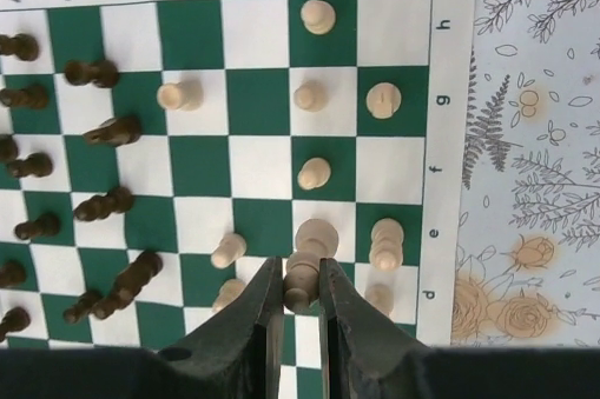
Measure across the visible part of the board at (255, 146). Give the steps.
Physical span ≈ 27.4 cm
Opposite edges: (21, 150), (463, 143)
Span in the image = √((463 - 21)² + (150 - 143)²) = 442 px
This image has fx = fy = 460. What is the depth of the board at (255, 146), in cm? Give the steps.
Distance = focal length · physical span / span in the image = 460 · 27.4 / 442 = 28.5 cm
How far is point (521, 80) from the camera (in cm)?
23.3
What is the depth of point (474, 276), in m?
0.26
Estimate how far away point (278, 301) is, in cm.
11.9
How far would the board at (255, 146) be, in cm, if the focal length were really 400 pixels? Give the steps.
Distance = focal length · physical span / span in the image = 400 · 27.4 / 442 = 24.8 cm
